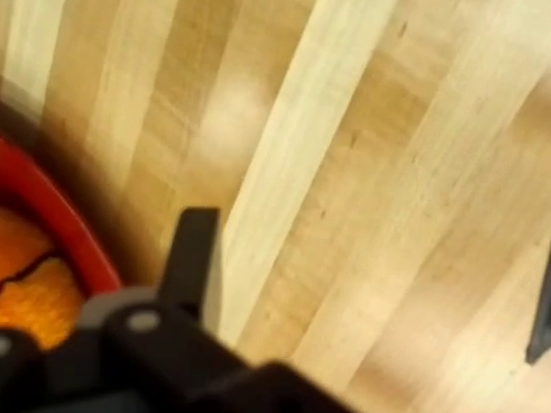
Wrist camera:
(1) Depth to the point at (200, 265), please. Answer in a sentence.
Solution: Its depth is about 5.2 in.
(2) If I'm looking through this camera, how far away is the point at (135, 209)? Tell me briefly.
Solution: Somewhere near 14.9 in.
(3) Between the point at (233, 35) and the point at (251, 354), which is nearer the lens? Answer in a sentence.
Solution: The point at (233, 35) is nearer.
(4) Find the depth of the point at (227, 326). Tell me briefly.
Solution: Roughly 14.9 in.
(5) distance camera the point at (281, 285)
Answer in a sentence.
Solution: It's 13.8 in away.
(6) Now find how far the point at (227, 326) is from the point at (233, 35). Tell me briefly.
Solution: Roughly 5.4 in in a straight line.
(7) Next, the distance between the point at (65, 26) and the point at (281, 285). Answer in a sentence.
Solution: The distance is about 5.7 in.
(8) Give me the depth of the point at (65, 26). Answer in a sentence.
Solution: That's 14.0 in.
